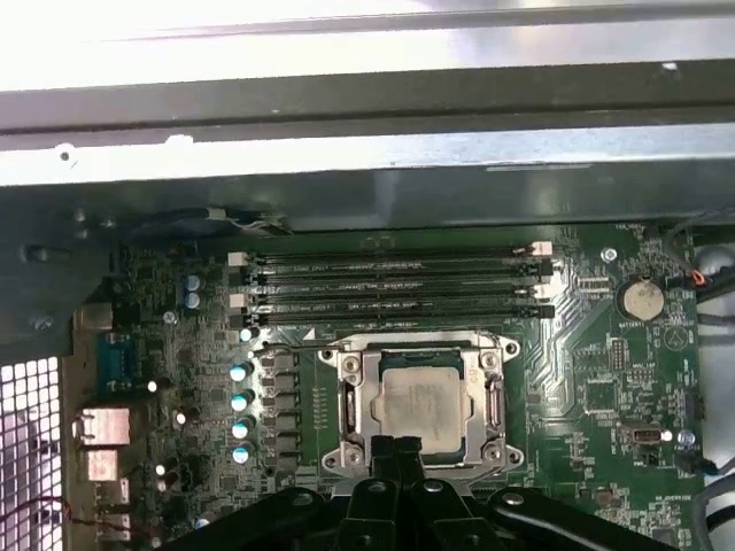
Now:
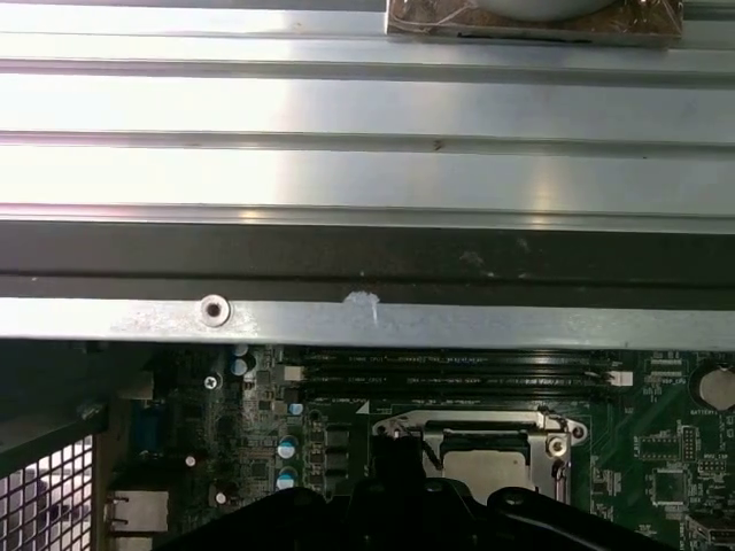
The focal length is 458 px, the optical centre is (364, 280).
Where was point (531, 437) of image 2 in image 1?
[464, 354]
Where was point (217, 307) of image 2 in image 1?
[67, 153]
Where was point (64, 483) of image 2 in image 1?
[30, 394]
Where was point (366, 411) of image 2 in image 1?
[312, 337]
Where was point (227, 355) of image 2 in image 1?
[183, 290]
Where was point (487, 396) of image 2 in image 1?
[423, 318]
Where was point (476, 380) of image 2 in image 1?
[412, 304]
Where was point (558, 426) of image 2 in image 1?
[491, 343]
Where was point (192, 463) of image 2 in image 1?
[154, 388]
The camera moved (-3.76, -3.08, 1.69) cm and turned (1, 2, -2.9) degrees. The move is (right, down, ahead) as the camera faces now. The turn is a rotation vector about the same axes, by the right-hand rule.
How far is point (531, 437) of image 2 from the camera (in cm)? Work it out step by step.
In image 1: (464, 354)
Lens distortion: small
Corrected for the turn = (464, 354) rotated by (-1, -2, 2.9) degrees = (444, 366)
Parallax in x = 444 − 531 = -87 px
Pixels from centre = 444 − 364 = 80 px
Depth = (focal length × move right − pixels from centre × move ahead) / parallax = (458 × (-3.76) − 80 × 1.69) / (-87) = (-1722.08 − 135.2) / (-87) = -1857.28 / (-87) = 21.3 cm
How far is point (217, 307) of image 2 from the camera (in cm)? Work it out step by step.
In image 1: (67, 153)
Lens distortion: small
Corrected for the turn = (67, 153) rotated by (-1, -2, 2.9) degrees = (52, 143)
Parallax in x = 52 − 217 = -165 px
Pixels from centre = 52 − 364 = -312 px
Depth = (focal length × move right − pixels from centre × move ahead) / parallax = (458 × (-3.76) − (-312) × 1.69) / (-165) = (-1722.08 − (-527.28)) / (-165) = -1194.8 / (-165) = 7.2 cm
